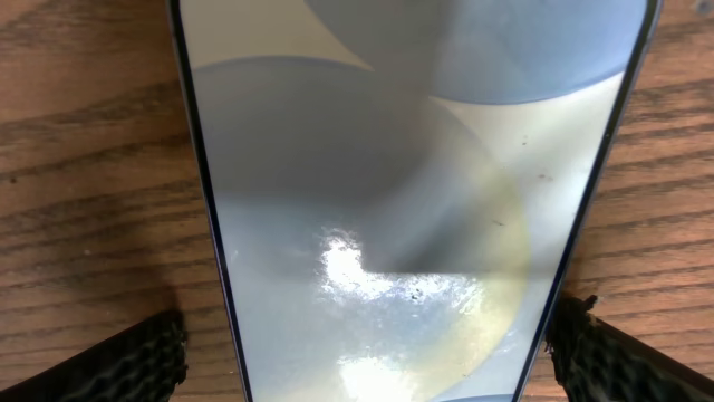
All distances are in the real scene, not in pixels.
Q: how far apart the spot at pixel (561, 306) and the spot at pixel (538, 278)
Answer in a sentence.
A: distance from the spot at pixel (561, 306) to the spot at pixel (538, 278) is roughly 15 millimetres
Q: depth from camera for the spot at pixel (81, 190)
Answer in a sentence.
A: Looking through the camera, the spot at pixel (81, 190) is about 78 millimetres away.
Q: i need the depth for the spot at pixel (642, 198)
Answer in a sentence.
A: The spot at pixel (642, 198) appears at a camera distance of 80 millimetres.
Q: what is distance of the spot at pixel (441, 165) to the camera
Answer in a sentence.
A: The depth of the spot at pixel (441, 165) is 71 millimetres.
Q: Kindly provide the distance between the spot at pixel (171, 164) and the spot at pixel (441, 165). Answer in a sentence.
A: As the crow flies, the spot at pixel (171, 164) to the spot at pixel (441, 165) is 55 millimetres.
Q: Could you estimate how far the spot at pixel (219, 213) is from the camera? Answer in a sentence.
A: The spot at pixel (219, 213) lies at roughly 74 millimetres from the camera.
Q: Can you tell how far the spot at pixel (171, 164) is from the camera? Answer in a sentence.
A: The spot at pixel (171, 164) sits 75 millimetres from the camera.
